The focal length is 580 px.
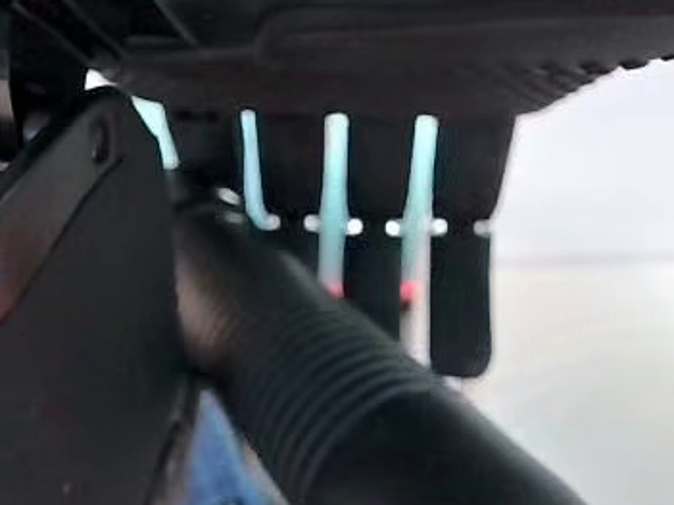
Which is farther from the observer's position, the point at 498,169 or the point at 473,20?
the point at 498,169

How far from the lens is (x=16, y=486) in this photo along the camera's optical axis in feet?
0.220

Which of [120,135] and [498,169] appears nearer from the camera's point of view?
[120,135]

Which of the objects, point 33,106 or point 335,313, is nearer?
point 33,106

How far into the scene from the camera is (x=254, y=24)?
0.211ft

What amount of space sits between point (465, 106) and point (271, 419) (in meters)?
0.055

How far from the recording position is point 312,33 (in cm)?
6.5

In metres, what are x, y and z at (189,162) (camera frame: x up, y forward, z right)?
(0.019, 0.120, -0.031)

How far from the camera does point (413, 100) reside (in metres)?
0.088

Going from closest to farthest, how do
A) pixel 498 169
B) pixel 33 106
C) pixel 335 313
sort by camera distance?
pixel 33 106, pixel 335 313, pixel 498 169

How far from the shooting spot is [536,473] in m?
0.068

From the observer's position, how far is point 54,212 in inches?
2.45

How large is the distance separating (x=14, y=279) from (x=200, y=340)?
37 millimetres

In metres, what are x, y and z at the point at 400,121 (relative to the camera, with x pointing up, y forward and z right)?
(0.026, 0.120, 0.013)

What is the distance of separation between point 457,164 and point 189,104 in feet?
0.213

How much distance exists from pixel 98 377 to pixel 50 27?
0.041 m

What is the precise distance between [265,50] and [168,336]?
0.041 m

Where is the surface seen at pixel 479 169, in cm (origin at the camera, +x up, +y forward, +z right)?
(1.8, 13.0, 3.1)

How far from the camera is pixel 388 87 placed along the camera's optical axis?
0.082 m

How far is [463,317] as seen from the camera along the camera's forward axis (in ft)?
0.462

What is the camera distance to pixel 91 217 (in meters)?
0.067

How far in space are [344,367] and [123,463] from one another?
0.033 metres

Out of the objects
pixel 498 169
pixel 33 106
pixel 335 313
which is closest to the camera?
pixel 33 106
